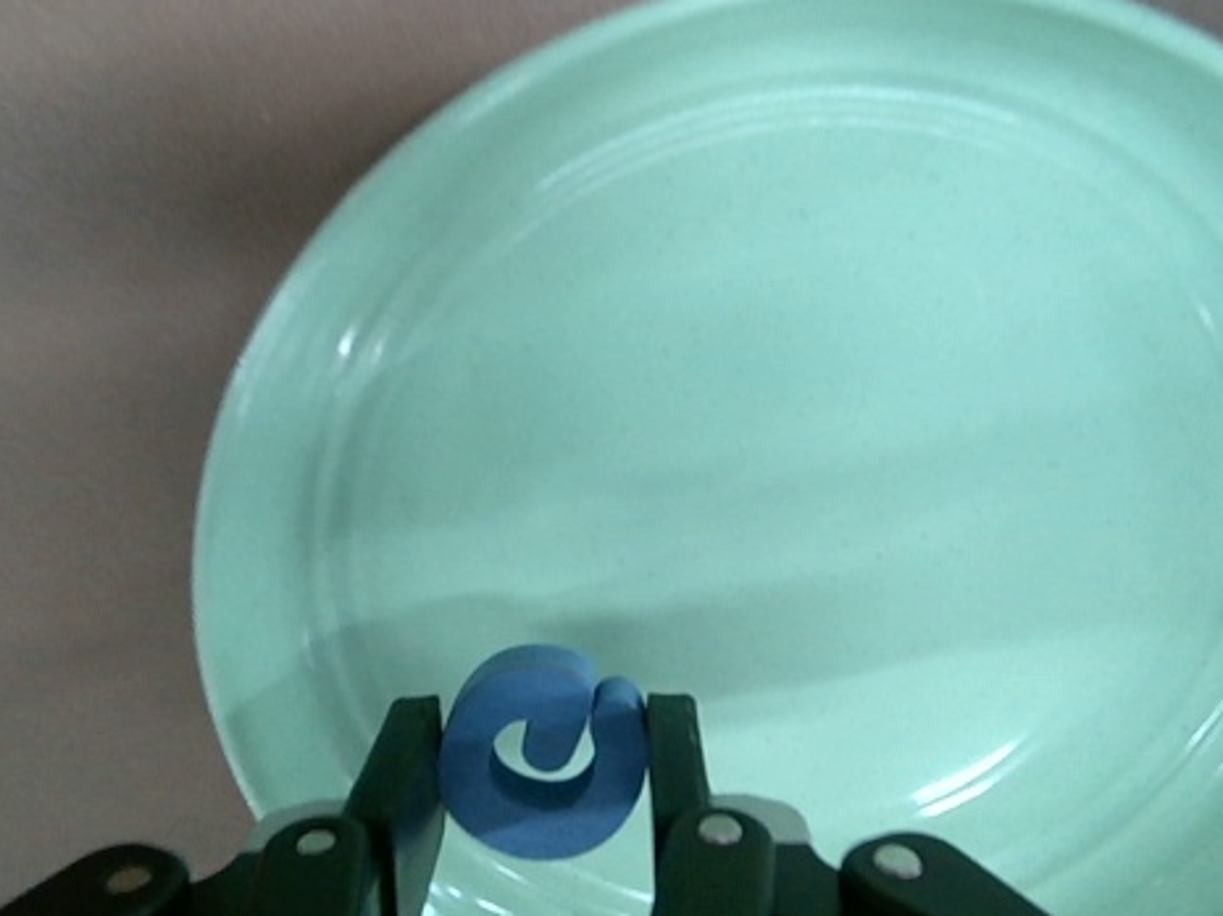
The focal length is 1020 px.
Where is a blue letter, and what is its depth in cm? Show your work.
Pixel: (540, 751)
Opposite edges: (511, 853), (578, 653)
Apparent span = √((578 − 511)² + (853 − 653)²) = 211 px
Physical span ≈ 2.9 cm
Depth = focal length × physical span / apparent span = 1020 × 2.9 / 211 = 14.0 cm
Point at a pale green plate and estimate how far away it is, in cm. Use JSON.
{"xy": [919, 380], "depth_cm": 16.9}
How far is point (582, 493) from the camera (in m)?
0.174
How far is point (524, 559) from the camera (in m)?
0.177
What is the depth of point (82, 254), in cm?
16.1
